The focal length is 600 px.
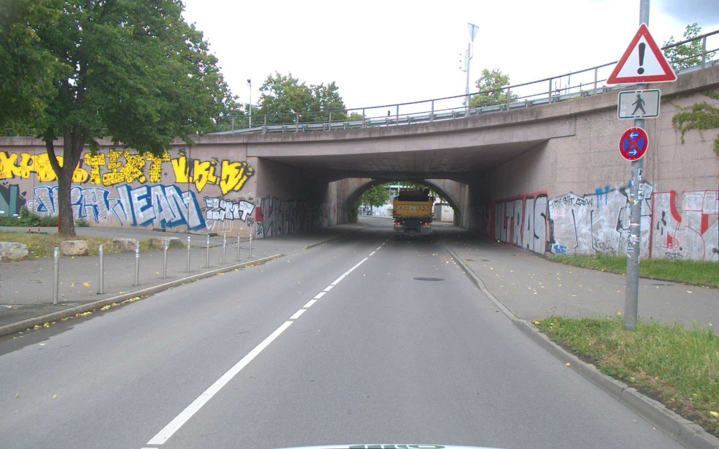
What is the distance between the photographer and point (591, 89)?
22.9m

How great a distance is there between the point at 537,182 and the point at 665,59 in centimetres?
1864

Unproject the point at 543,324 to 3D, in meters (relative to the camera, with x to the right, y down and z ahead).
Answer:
(2.53, 1.41, 8.55)

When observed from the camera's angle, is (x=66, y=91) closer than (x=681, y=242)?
No

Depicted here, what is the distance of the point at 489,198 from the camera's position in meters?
42.5

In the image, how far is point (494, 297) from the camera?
487 inches

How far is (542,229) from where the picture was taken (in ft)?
80.7

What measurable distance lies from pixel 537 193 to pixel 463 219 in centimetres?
4256

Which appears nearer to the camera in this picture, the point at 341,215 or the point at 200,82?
the point at 200,82

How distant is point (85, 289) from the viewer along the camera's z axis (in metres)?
12.2

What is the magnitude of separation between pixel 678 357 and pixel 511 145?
21.0 metres

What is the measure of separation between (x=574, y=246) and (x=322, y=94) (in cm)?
4392

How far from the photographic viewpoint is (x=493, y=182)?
4064 cm

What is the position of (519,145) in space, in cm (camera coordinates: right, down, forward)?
(667, -311, 2612)

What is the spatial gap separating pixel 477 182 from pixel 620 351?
4591cm

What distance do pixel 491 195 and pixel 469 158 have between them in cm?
891

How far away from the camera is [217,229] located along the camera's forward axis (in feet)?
114

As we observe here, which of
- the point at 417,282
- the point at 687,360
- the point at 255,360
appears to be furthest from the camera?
the point at 417,282

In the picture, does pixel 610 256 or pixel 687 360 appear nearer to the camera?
pixel 687 360

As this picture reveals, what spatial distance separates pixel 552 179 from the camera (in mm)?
23360

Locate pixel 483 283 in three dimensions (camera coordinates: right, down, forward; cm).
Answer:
(283, 142, 1451)

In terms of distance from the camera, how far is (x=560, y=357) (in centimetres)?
720

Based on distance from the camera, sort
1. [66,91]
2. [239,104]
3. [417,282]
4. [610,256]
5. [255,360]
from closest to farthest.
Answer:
[255,360], [417,282], [610,256], [66,91], [239,104]
